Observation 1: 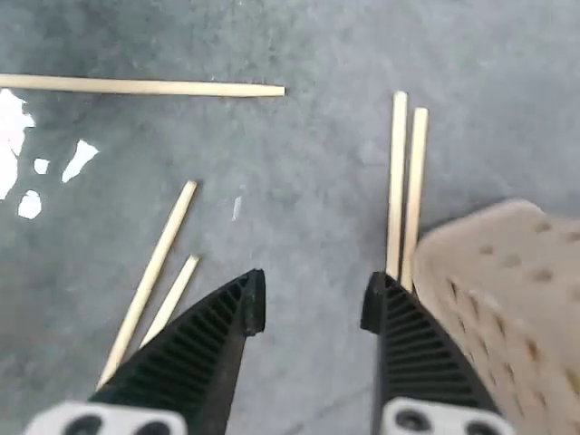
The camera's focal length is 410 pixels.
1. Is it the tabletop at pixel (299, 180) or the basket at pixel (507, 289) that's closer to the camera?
the basket
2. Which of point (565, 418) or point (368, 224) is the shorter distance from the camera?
point (565, 418)
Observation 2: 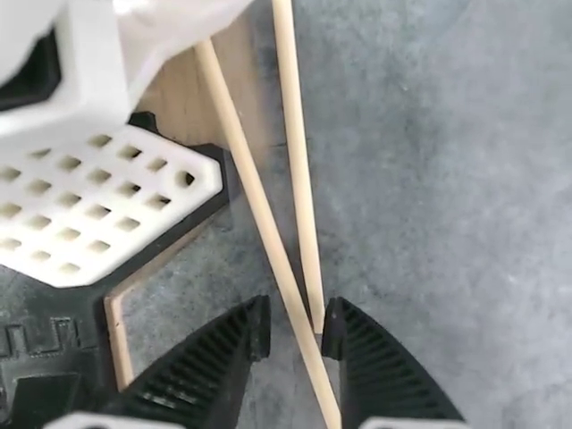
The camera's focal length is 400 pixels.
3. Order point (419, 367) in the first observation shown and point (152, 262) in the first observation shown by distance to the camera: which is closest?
point (419, 367) in the first observation shown
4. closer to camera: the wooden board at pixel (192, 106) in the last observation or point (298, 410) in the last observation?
the wooden board at pixel (192, 106) in the last observation
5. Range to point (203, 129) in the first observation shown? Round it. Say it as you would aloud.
nineteen centimetres
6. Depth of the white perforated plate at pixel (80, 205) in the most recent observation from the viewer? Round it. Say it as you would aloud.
eleven centimetres
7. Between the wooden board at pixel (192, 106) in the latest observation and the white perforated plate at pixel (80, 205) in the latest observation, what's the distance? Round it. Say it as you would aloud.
four centimetres
